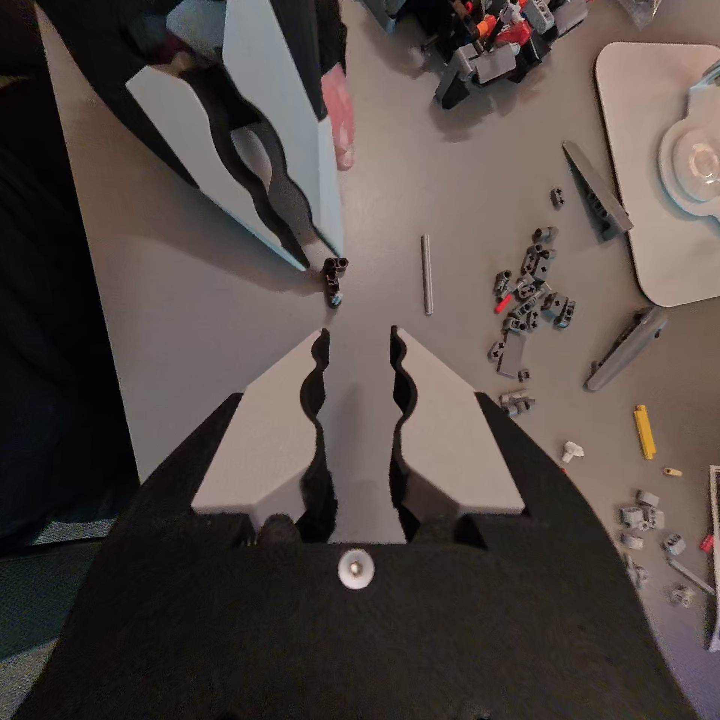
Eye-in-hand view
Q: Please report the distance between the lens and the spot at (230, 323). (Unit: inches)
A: About 7.2 in
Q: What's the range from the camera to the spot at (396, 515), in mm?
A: About 201 mm
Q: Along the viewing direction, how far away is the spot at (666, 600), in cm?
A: About 24.5 cm
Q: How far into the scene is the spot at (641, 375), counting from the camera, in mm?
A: About 251 mm
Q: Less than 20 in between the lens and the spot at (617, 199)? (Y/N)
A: Y
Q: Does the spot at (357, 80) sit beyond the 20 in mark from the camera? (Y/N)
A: N
